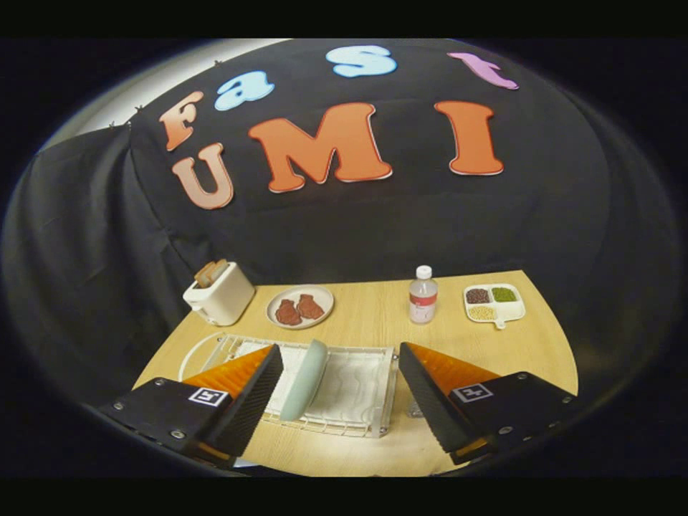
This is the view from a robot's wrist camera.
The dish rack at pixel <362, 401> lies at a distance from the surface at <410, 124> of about 703 millimetres.
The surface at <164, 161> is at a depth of 645 millimetres.
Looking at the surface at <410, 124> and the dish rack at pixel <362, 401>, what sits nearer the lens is the dish rack at pixel <362, 401>.
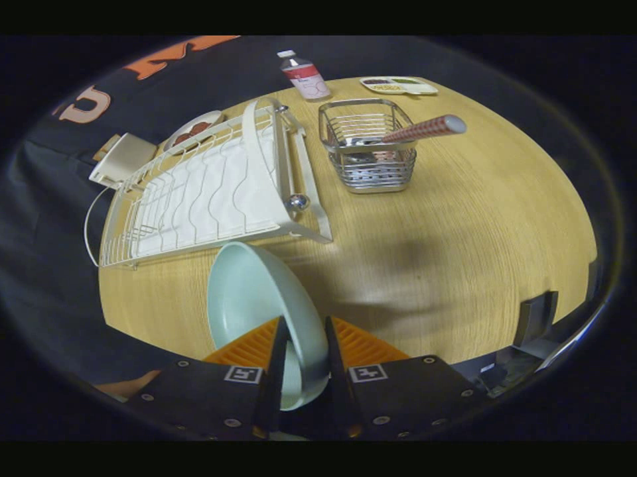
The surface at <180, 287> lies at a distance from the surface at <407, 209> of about 348 millimetres.
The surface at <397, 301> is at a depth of 203 millimetres.
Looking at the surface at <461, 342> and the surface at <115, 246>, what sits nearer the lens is the surface at <461, 342>.
